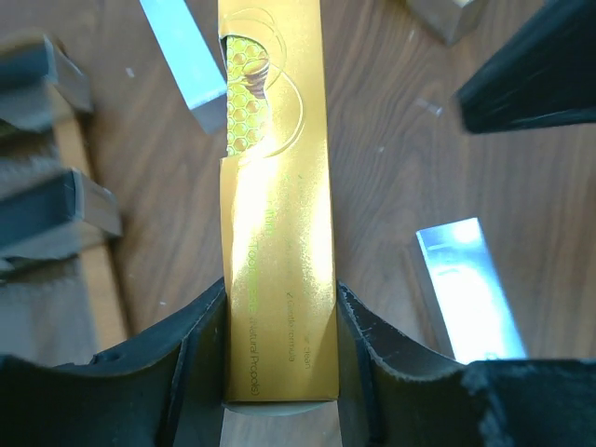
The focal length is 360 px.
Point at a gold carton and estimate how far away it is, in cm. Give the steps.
Position in the image: (276, 195)
Opposite edges: (220, 202), (329, 198)
Size in pixels = √((329 − 220)² + (202 − 198)²) = 109 px
Actual size ≈ 3.6 cm
Distance from the camera = focal length × actual size / size in pixels = 360 × 3.6 / 109 = 11.9 cm
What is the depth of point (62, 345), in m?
0.29
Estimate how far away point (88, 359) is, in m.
0.28
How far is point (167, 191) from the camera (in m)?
0.32
